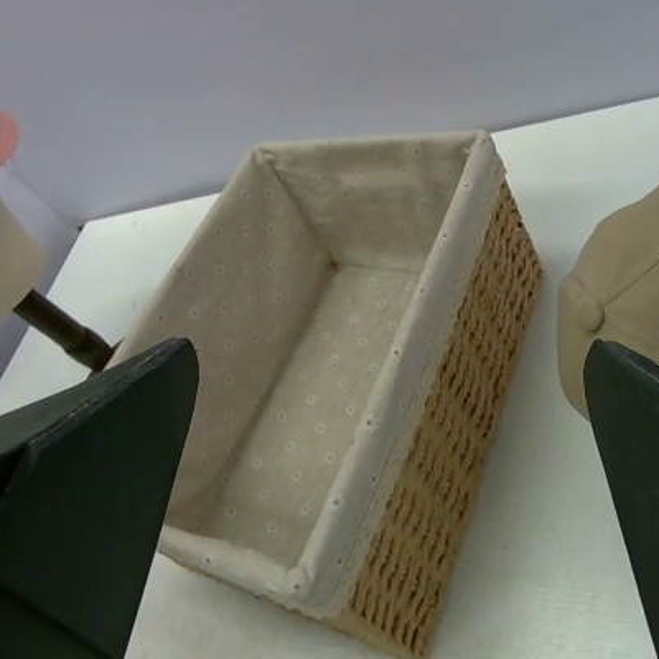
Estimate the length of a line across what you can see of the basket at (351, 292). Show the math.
True span ≈ 29.9 cm
Edge pixels: (149, 306), (497, 411)
Span in pixels = √((497 - 149)² + (411 - 306)²) = 363 px
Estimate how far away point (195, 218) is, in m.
0.914
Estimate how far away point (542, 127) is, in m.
0.743
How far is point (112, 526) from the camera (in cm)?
10.7
